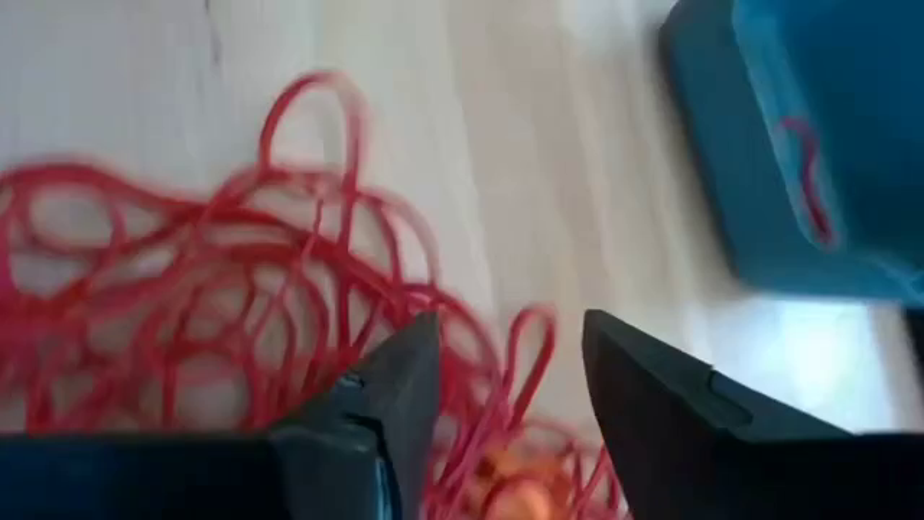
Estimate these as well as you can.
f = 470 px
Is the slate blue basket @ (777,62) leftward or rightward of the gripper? Right
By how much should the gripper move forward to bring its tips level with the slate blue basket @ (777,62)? 0.16m
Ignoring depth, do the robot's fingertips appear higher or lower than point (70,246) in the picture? Lower
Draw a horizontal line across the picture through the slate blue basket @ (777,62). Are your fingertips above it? No
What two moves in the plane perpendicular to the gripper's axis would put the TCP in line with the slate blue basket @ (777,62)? Right: 0.15m / up: 0.07m
